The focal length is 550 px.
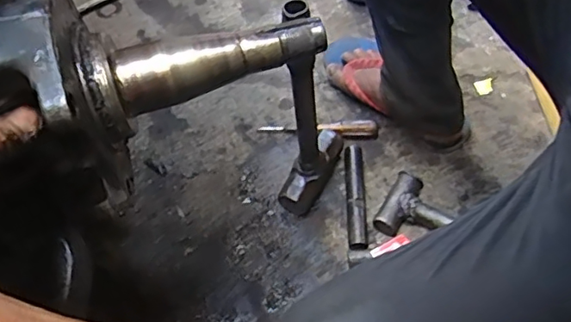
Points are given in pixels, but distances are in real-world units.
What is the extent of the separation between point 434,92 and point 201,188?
362mm

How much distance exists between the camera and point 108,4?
3.394ft

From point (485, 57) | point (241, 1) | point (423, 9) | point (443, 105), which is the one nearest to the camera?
point (423, 9)

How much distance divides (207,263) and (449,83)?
41.0 cm

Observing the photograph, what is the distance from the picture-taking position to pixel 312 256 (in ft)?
2.496

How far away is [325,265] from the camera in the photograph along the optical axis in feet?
2.460

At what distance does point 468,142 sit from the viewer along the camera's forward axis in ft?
2.753

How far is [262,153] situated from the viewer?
2.808 feet

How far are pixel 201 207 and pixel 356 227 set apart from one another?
228mm

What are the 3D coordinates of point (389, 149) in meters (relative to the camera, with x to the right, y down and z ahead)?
(0.159, -0.018, 0.844)

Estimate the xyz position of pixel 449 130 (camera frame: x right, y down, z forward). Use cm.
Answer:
(23.1, -4.3, 77.7)

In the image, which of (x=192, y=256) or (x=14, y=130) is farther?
(x=192, y=256)

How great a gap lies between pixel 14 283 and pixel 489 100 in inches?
29.12

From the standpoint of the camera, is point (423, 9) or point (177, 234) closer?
point (423, 9)

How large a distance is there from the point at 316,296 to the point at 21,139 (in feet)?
0.588

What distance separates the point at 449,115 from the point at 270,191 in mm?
276

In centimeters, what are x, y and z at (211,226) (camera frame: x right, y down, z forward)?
(-10.5, 9.4, 79.4)

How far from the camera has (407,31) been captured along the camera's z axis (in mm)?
694

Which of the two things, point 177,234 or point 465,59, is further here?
point 465,59

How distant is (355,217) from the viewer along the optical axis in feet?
2.491

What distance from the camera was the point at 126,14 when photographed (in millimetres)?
1028

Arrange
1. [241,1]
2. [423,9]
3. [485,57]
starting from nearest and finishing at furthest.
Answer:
[423,9] → [485,57] → [241,1]

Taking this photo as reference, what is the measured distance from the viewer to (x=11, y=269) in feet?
1.200
